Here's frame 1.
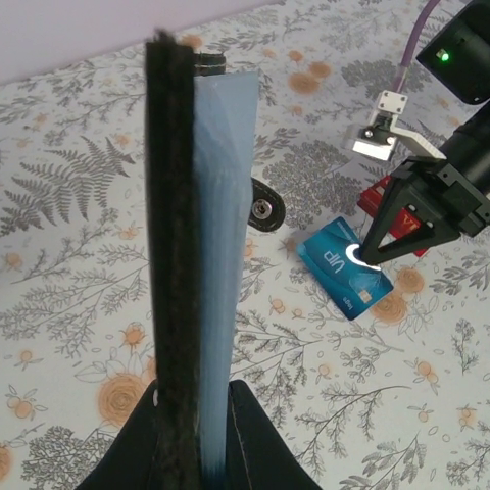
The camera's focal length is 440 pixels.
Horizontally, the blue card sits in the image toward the right.
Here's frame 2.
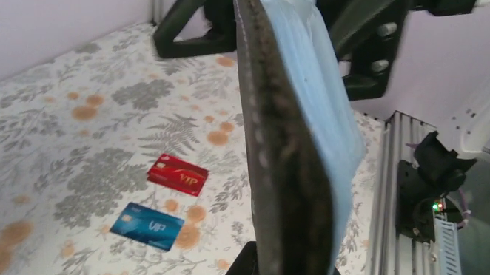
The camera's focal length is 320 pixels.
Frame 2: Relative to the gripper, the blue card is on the left.
